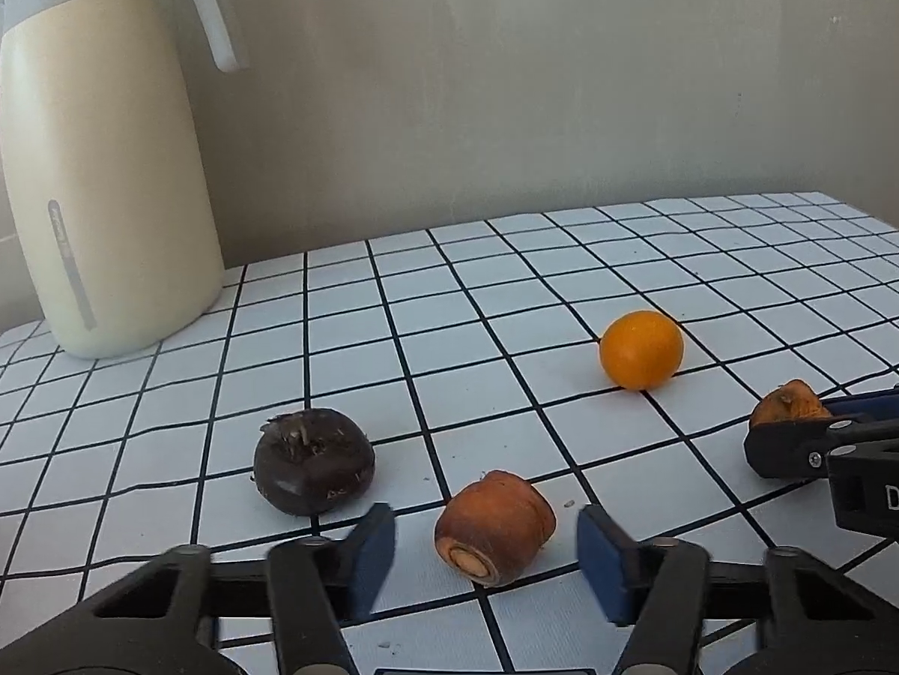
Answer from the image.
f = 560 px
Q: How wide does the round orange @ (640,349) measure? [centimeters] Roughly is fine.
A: 4
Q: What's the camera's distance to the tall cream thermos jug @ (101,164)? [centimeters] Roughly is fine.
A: 23
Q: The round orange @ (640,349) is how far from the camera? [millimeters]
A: 221
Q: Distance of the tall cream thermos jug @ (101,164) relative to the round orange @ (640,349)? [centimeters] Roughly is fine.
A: 29
